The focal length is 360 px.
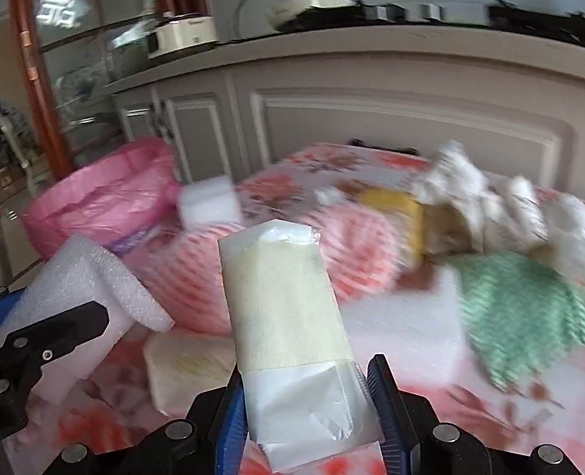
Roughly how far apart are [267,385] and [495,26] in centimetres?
70.2

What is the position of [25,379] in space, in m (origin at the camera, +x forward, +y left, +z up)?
(0.104, 0.109, -0.052)

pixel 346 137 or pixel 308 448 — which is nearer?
pixel 308 448

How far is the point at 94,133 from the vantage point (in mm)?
1361

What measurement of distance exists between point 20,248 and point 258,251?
9.213 ft

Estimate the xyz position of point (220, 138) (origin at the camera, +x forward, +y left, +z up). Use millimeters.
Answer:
(884, 187, 259)

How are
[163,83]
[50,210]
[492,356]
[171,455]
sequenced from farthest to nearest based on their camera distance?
[163,83] > [50,210] > [492,356] > [171,455]

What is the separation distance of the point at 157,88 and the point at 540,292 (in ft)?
3.554

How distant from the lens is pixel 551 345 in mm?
183

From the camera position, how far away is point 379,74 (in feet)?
1.679

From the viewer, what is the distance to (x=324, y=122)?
2.112ft

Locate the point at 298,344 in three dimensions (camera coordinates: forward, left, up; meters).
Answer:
(0.106, -0.002, -0.033)

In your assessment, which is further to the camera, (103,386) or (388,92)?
(388,92)

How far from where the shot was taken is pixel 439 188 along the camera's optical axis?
254 millimetres

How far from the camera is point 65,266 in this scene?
0.508 ft

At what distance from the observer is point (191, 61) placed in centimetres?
76.7

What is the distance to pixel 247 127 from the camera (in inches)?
31.33

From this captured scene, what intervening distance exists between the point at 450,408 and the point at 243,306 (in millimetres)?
149

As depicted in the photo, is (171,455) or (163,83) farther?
(163,83)

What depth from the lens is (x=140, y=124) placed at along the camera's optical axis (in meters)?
1.158

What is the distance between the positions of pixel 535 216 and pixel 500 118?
271mm

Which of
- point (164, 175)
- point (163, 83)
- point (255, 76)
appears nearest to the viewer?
point (164, 175)

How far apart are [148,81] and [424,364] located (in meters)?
1.070
